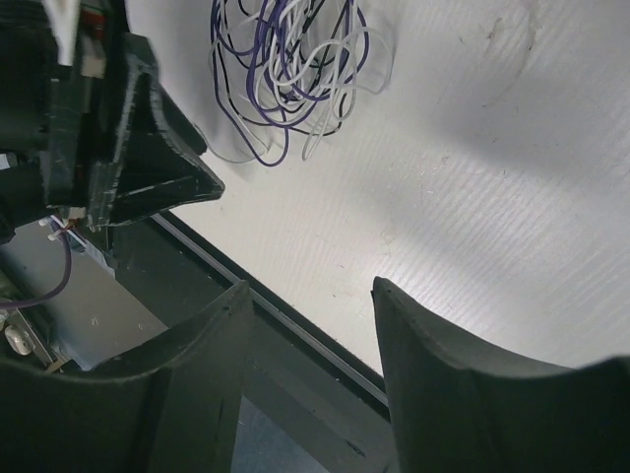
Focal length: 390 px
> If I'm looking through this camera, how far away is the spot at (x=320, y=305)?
302 millimeters
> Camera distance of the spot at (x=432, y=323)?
98 millimeters
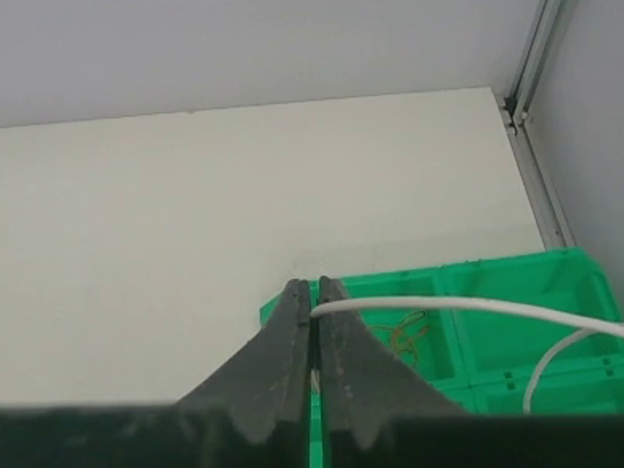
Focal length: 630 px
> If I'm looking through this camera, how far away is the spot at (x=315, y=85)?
805 millimeters
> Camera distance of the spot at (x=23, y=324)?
667 millimeters
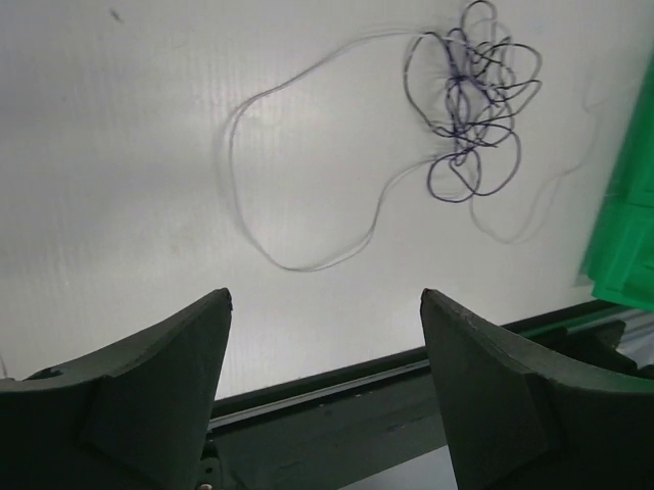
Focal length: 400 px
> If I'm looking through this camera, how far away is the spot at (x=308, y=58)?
251 millimeters
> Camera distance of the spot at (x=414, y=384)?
429 millimeters
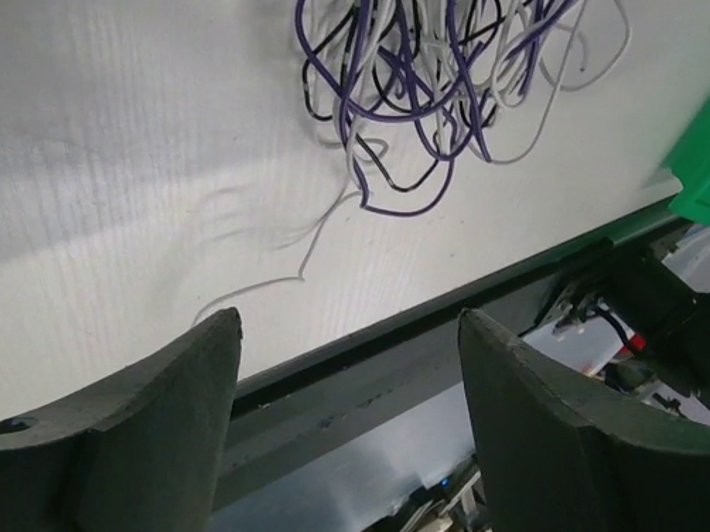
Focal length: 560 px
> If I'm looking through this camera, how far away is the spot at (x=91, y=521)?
65 millimeters
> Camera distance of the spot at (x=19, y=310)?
173 millimeters
